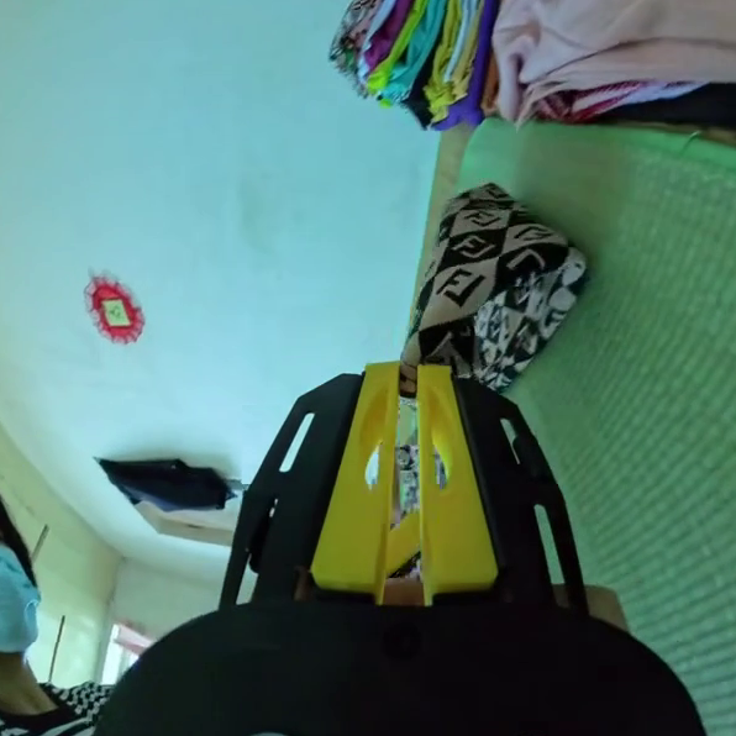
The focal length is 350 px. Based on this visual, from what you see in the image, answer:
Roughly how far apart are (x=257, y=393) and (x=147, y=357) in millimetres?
557

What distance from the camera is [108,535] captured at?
10.436ft

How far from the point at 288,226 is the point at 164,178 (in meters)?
0.475

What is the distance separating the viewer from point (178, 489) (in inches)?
76.06

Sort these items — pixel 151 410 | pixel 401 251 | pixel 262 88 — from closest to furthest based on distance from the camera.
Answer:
pixel 262 88 < pixel 401 251 < pixel 151 410

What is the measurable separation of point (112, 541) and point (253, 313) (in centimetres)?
403.5

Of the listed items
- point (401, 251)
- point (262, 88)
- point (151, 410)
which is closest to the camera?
point (262, 88)

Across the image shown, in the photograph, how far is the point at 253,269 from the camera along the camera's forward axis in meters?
1.205

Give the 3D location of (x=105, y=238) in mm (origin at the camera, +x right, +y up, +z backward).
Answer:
(-1030, 499, -1101)

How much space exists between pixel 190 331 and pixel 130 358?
41.5 centimetres

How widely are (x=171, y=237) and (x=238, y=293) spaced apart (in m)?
0.331

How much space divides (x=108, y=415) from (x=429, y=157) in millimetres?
2088

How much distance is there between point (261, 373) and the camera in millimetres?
1513

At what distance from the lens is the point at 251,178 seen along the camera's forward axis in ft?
3.292

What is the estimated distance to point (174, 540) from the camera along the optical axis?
3.024 metres

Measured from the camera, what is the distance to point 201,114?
2.838 ft

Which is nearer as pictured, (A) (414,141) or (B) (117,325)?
(A) (414,141)

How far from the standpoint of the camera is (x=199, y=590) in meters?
3.582

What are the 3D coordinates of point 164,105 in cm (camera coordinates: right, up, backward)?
(-67.1, 83.0, -83.3)

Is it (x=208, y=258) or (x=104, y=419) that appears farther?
(x=104, y=419)

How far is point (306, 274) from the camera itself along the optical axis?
1.214 meters

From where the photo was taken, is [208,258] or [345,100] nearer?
[345,100]

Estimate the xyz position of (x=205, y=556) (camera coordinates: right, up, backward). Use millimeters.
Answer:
(-1820, -2012, -3276)
